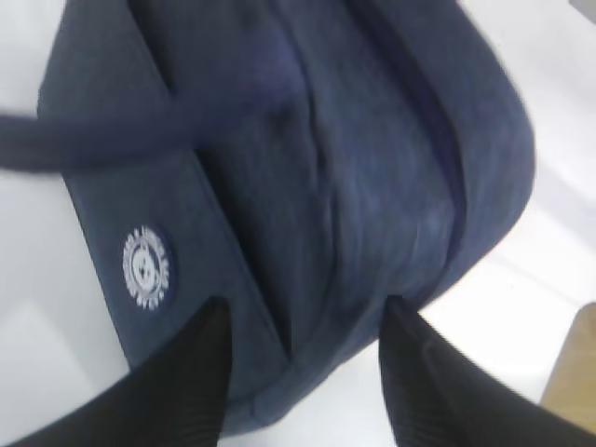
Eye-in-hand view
How far from the camera would you say point <589, 57> is? No need to be exact.
=> 600 millimeters
how far away is point <514, 275> from point <5, 214>
No need to be exact.
=> 383 millimeters
I'd like to know which is nearer the camera: point <5, 214> or point <397, 365>.
=> point <397, 365>
What's the depth to point <586, 273>? No need to be exact.
=> 422 millimeters
Report the point-to-point distance between point <586, 273> and point <202, 310>. No need to be exact.
=> 426 millimeters
camera to point <202, 310> distance pls
No need to be exact.
=> 107 millimeters
How far do you reckon point <397, 365> is from point <342, 427>? No need to be exact.
=> 217 millimeters
